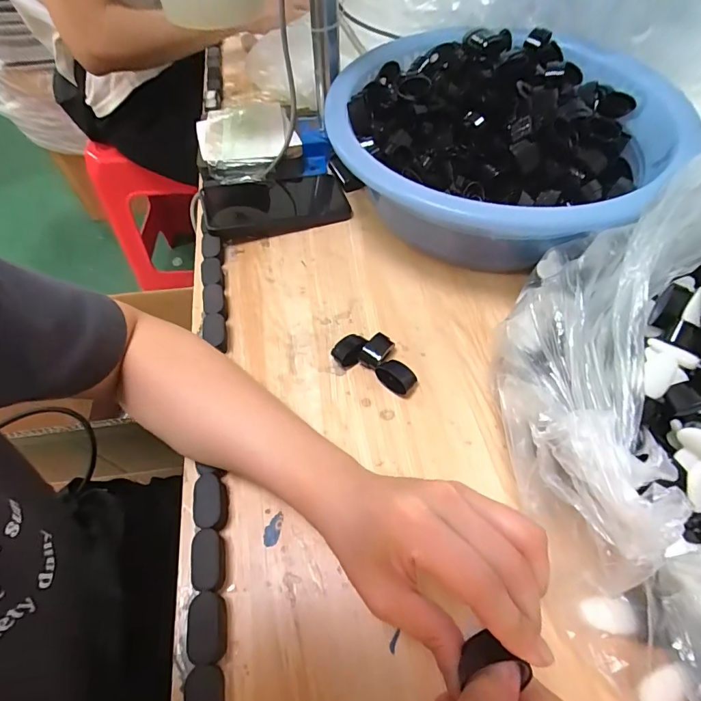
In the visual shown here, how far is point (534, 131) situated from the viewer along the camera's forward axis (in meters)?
0.438

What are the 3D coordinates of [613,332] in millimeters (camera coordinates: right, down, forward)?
(156, -11, 249)

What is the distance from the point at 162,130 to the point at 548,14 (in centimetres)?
66.6

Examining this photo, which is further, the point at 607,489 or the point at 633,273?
the point at 633,273

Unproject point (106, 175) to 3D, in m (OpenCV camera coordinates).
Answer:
(-0.538, -0.387, 0.926)

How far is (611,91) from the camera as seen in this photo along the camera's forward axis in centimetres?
46.8

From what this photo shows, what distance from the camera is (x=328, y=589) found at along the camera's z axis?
27.6 cm

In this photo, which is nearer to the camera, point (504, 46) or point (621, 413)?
point (621, 413)

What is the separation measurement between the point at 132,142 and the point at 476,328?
80.4 cm

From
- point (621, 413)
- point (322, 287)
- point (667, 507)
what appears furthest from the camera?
point (322, 287)

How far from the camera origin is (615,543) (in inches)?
7.96

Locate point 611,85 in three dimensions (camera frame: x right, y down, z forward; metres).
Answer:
(0.294, -0.300, 0.473)

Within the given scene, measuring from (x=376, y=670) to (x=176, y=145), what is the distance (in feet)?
2.893

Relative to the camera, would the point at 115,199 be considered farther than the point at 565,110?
Yes

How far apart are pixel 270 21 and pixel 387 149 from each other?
0.545 meters

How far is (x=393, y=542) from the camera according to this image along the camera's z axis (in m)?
0.189

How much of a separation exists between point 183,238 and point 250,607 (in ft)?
4.441

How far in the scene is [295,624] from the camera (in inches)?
10.52

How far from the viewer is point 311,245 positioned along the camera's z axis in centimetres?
46.7

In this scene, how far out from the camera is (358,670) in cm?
25.4

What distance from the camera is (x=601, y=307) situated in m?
0.259

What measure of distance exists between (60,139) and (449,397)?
1460 millimetres

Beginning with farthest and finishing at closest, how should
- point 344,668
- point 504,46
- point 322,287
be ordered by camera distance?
point 504,46 → point 322,287 → point 344,668
